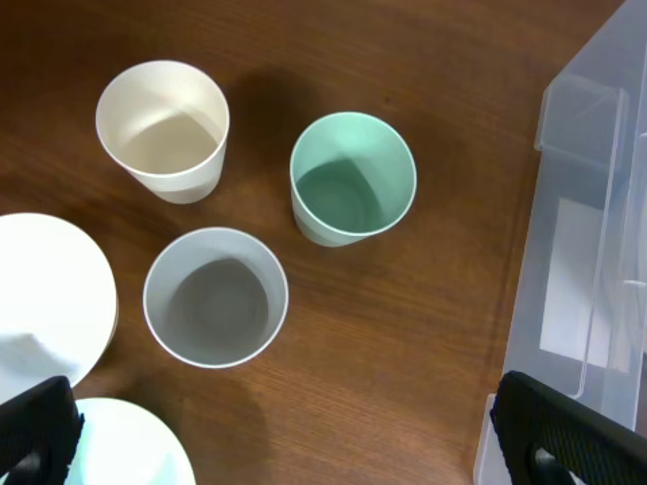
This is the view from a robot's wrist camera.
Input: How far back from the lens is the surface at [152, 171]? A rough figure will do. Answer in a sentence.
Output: Its depth is about 0.32 metres.
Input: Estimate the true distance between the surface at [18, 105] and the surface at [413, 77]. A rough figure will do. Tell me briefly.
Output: Somewhere around 0.33 metres.
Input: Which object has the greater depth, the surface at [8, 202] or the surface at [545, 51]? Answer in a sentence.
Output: It's the surface at [545, 51].
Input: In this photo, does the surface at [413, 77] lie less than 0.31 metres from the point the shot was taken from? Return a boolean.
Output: False
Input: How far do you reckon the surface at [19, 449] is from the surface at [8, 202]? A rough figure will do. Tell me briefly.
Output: About 0.31 metres.
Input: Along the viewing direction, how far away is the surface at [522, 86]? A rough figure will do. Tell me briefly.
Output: 0.40 metres or so.
